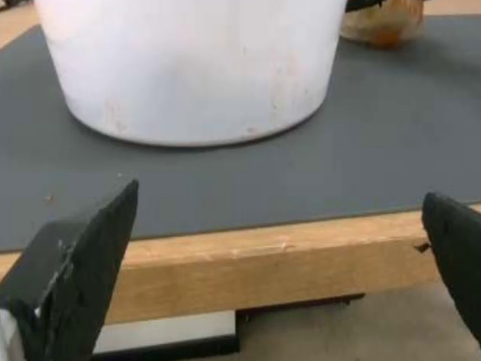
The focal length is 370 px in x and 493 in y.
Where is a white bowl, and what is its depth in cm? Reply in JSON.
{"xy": [189, 27], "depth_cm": 17.9}
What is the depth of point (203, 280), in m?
0.166
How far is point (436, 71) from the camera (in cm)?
33.9
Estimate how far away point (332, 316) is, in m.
1.227
